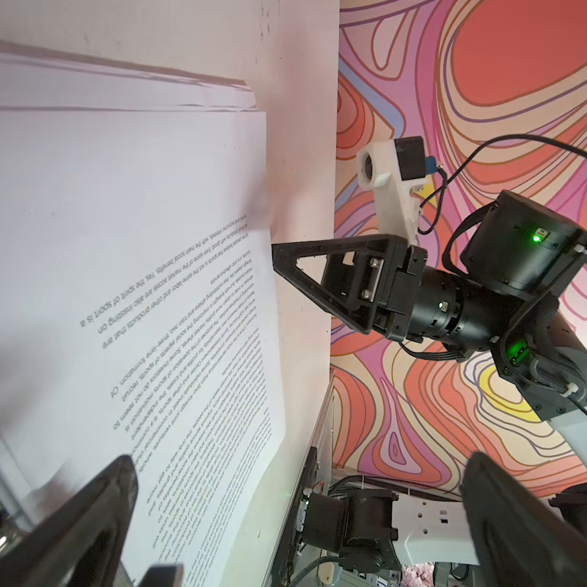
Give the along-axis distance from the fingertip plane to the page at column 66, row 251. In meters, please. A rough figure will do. 0.05
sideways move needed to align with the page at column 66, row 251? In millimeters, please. 78 to the left
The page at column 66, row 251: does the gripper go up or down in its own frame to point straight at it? up
